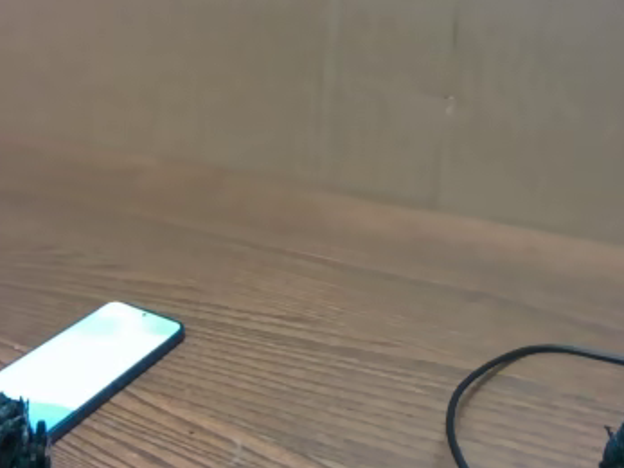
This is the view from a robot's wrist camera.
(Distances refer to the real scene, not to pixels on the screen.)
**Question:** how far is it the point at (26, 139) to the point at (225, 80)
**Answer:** 37 cm.

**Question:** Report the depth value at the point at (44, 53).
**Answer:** 83 cm.

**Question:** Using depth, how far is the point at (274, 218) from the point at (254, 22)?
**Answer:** 23 cm.

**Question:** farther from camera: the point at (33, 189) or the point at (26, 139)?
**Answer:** The point at (26, 139).

